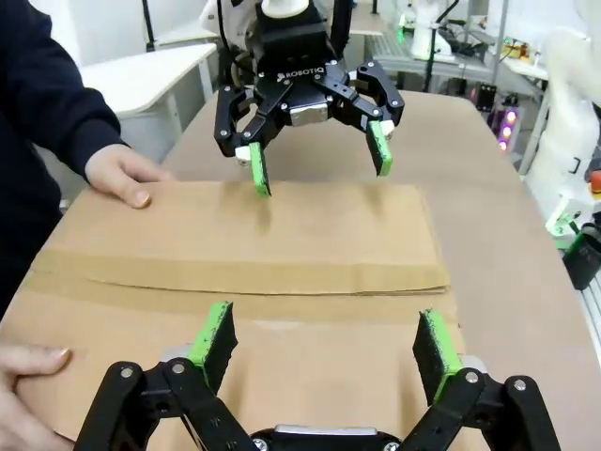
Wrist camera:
Query: Estimate the distance that separates the surface at (358, 192) and the surface at (363, 368). I need it in millimeters. Just the number.
Result: 157
Query: Say how far the surface at (228, 424) is from the surface at (472, 398). I need it in millimeters. Just the number.
Result: 69
Query: Need depth of the surface at (472, 398) from the camera. I need it in millimeters. Just the number.
Result: 82
Query: The surface at (228, 424) and the surface at (363, 368): which is further from the camera?
Result: surface at (363, 368)
Query: Is it the surface at (161, 123) or the surface at (263, 436) that's farther from the camera?
Result: surface at (161, 123)
